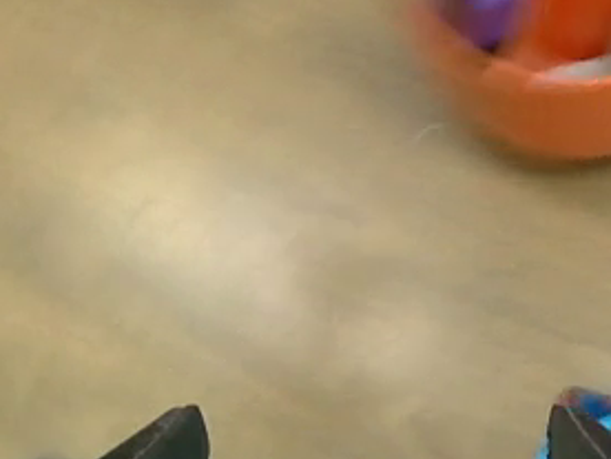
[request] Which sits in front relative to the camera, the surface at [554, 424] or the surface at [543, 138]?
A) the surface at [554, 424]
B) the surface at [543, 138]
[reply] A
[request] Measured from the camera, is the surface at [381, 209] farther than the surface at [583, 442]?
A) Yes
B) No
[reply] A
[request] From the camera, how far is the surface at [175, 258]?
A) 0.416 m
B) 0.197 m
C) 0.044 m
D) 0.093 m
[reply] A
[request] Find the distance between the surface at [9, 451] and the camera.
A) 0.191 m
B) 0.131 m
C) 0.280 m
D) 0.410 m
[reply] D
[request] How much is the distance from the surface at [83, 171] to the surface at [175, 258]?
A) 0.069 m
B) 0.136 m
[reply] A
[request] What's the depth of the surface at [83, 171] in this frame?
A) 0.443 m
B) 0.941 m
[reply] A
[request] Tell me how far it is between the surface at [554, 424] and the surface at [583, 442].
[reply] 0.019 m
